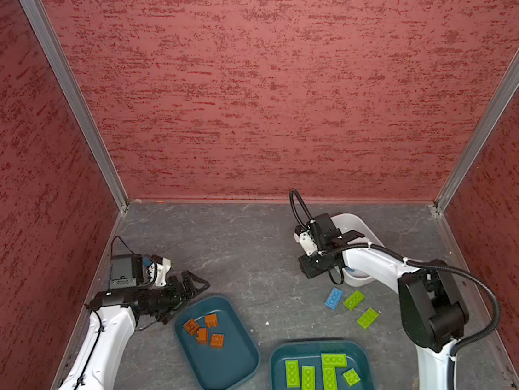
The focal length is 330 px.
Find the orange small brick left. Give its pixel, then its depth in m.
(193, 327), 0.904 m
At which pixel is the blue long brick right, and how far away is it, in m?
(336, 294), 1.002 m
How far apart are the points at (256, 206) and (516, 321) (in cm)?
86.3
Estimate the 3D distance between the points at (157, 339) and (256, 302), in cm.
29.1
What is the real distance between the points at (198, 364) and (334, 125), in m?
0.793
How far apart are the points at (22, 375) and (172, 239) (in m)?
0.535
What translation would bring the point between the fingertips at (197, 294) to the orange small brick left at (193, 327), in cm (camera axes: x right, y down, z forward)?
-2.6, 10.1, 6.7
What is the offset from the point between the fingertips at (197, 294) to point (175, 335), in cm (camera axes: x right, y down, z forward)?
-5.9, 10.8, 1.6
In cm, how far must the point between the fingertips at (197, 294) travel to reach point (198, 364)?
18.1
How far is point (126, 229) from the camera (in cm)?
116.1
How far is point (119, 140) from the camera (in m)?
1.086
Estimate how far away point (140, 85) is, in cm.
94.0
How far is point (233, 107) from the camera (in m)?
0.984
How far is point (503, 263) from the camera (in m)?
0.961
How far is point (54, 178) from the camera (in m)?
0.892
